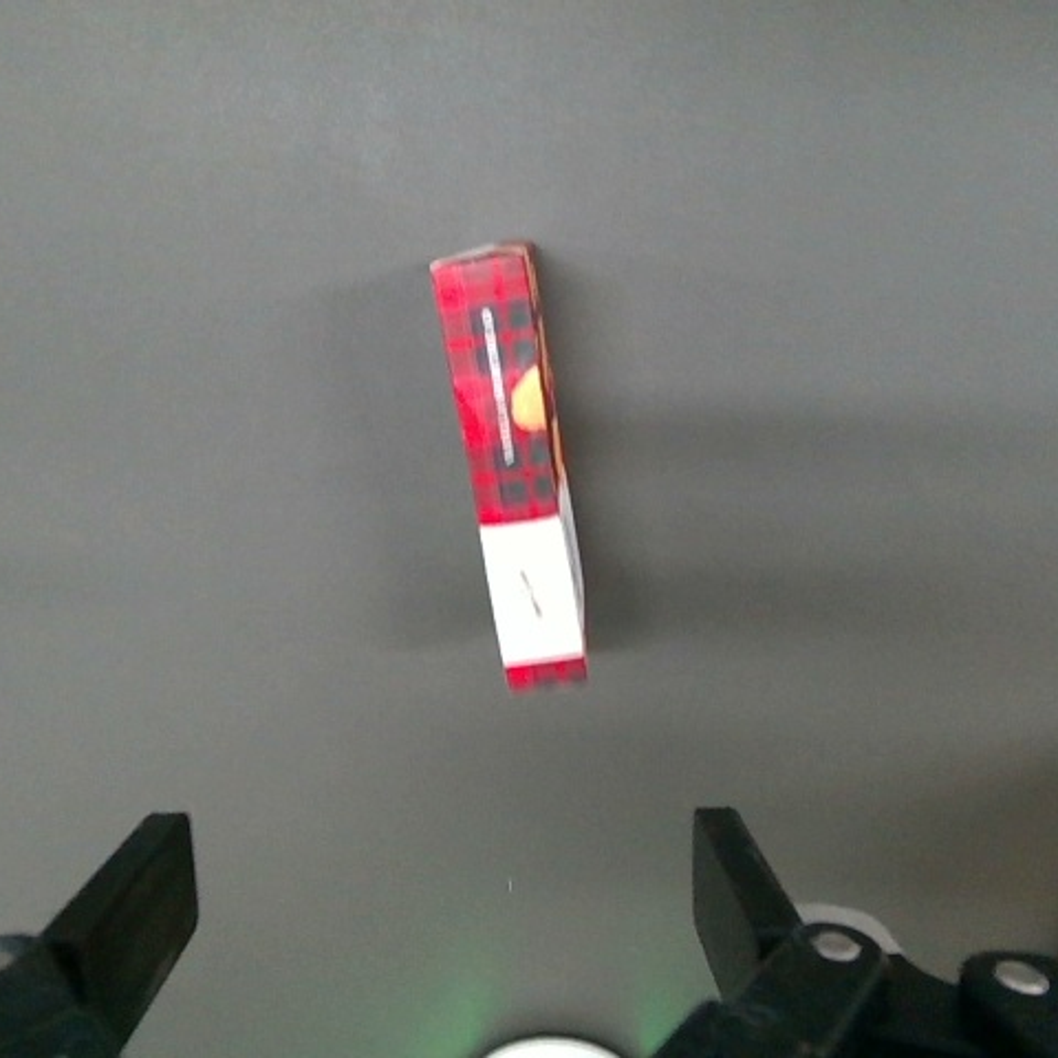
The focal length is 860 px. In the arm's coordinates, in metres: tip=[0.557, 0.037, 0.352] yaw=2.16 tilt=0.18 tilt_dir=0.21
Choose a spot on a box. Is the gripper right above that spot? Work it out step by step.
Box: at (486, 287)
Spot straight below the gripper: (507, 474)
Gap right in the image ≈ -0.009 m
Gap up in the image ≈ 0.084 m
Image right, in the arm's axes = (cos(yaw), sin(yaw)) = (cos(2.16), sin(2.16)) = (-0.556, 0.831)
Image up, in the arm's axes = (-sin(yaw), cos(yaw)) = (-0.831, -0.556)
Move = gap right * image right + gap up * image up = -0.009 * (-0.556, 0.831) + 0.084 * (-0.831, -0.556) = (-0.065, -0.054) m
New position = tip + move = (0.557, 0.037) + (-0.065, -0.054) = (0.492, -0.017) m
Length of the move = sqrt((-0.065)^2 + (-0.054)^2) = 0.085 m
Lined up (within 0.02 m)? 0.085 >= 0.02, so no
